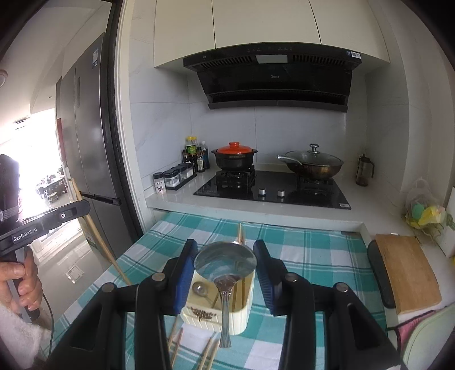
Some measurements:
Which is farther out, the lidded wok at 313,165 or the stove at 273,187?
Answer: The stove lies farther out.
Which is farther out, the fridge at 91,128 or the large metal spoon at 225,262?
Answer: The fridge lies farther out.
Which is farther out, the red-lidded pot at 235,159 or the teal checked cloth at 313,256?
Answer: The red-lidded pot lies farther out.
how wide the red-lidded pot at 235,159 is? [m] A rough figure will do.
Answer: Around 0.20 m across.
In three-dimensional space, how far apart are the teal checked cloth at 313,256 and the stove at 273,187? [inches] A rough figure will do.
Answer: They're about 17 in apart.
